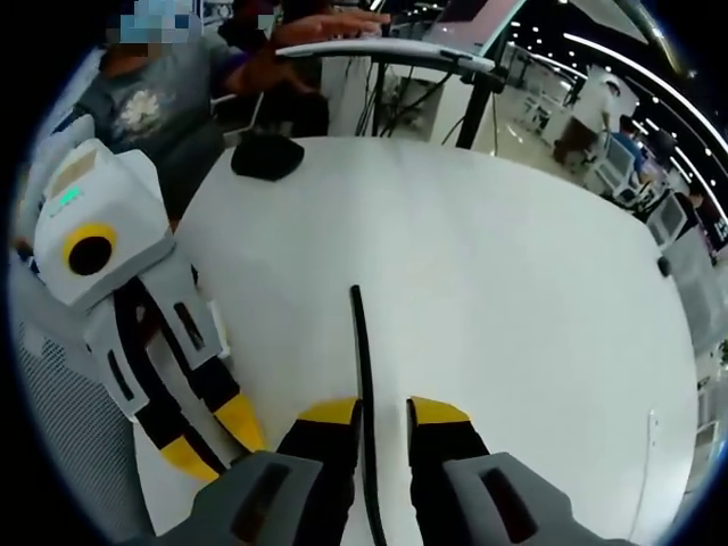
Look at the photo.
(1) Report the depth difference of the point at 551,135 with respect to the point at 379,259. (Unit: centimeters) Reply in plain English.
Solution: The depth offset of the point at 551,135 relative to the point at 379,259 is 208.8 centimeters.
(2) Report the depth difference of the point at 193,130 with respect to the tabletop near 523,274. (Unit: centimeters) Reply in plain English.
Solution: The depth offset of the point at 193,130 relative to the tabletop near 523,274 is 10.6 centimeters.
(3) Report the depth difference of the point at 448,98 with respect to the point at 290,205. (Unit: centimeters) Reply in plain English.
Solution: The depth offset of the point at 448,98 relative to the point at 290,205 is 101.7 centimeters.
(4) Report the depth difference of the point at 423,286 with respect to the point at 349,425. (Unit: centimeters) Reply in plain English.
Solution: The depth offset of the point at 423,286 relative to the point at 349,425 is 10.5 centimeters.
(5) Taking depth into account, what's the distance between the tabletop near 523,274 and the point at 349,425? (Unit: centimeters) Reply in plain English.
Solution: The 3D distance between the tabletop near 523,274 and the point at 349,425 comes to 20.9 centimeters.
